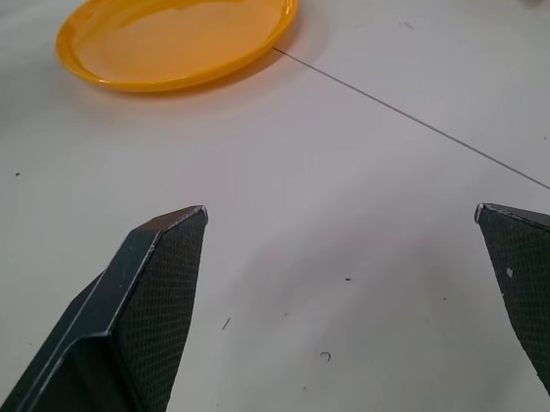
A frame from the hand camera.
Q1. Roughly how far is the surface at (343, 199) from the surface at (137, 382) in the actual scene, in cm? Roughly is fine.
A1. approximately 15 centimeters

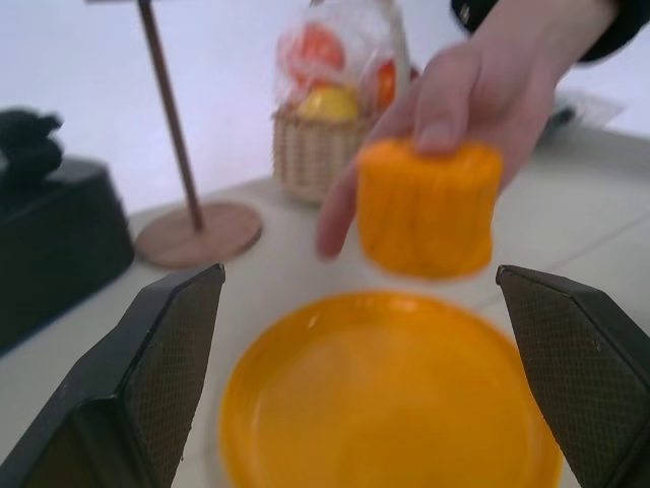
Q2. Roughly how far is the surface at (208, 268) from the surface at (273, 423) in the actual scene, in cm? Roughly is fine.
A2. approximately 18 centimeters

